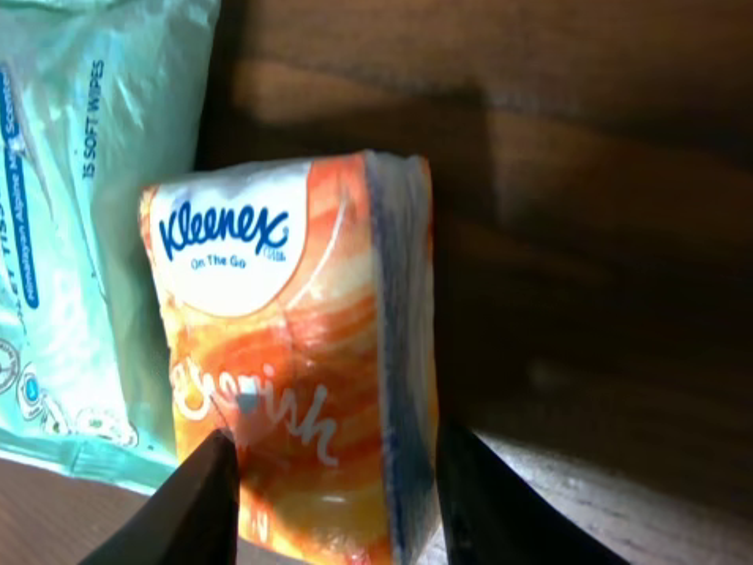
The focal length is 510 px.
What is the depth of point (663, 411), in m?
0.084
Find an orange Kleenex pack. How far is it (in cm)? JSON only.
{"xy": [289, 242], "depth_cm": 7.8}
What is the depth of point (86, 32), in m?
0.097
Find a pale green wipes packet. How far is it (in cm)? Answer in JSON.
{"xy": [54, 82], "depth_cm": 9.4}
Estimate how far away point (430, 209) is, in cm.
9.4
